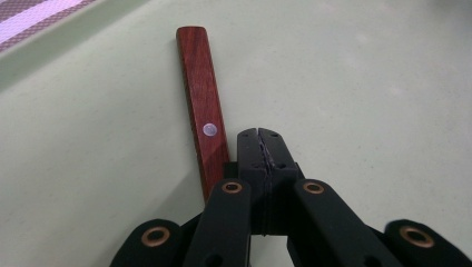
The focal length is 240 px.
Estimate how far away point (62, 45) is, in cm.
11.9
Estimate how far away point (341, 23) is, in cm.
17.0
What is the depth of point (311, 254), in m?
0.059
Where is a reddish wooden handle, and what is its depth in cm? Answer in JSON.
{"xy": [192, 38], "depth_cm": 12.9}
